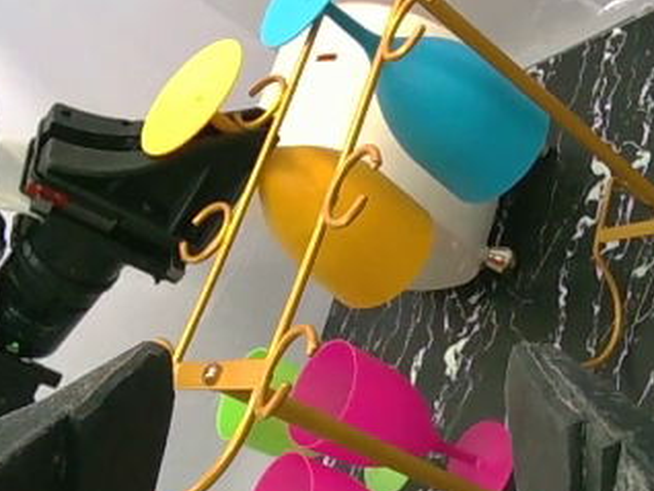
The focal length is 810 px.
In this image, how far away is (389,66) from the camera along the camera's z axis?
46.5 centimetres

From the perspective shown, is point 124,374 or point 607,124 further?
point 607,124

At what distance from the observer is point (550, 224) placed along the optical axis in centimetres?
72.3

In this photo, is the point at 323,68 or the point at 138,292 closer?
the point at 323,68

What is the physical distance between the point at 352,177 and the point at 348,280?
0.206 ft

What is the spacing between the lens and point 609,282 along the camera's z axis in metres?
0.616

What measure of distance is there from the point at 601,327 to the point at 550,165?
0.681 feet

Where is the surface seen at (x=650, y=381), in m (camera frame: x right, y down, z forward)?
(0.227, 0.095, 0.550)

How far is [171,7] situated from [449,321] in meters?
0.511

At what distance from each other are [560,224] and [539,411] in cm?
62.0

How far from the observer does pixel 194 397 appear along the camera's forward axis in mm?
908

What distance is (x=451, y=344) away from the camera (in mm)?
757

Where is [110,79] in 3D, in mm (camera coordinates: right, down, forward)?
(-241, -185, 925)

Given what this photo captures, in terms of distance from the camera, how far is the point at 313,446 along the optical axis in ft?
1.833

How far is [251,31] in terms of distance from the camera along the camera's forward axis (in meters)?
1.034

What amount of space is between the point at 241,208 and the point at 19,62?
594mm

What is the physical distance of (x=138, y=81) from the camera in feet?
3.091

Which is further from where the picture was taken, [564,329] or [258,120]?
[564,329]

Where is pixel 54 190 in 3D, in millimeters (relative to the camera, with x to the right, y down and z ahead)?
(-138, -28, 421)

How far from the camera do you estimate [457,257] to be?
2.286 feet

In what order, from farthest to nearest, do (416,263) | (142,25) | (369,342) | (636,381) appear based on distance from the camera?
(142,25), (369,342), (636,381), (416,263)

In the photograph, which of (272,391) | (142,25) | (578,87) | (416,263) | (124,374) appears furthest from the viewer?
(142,25)

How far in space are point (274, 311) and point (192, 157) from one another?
558 mm
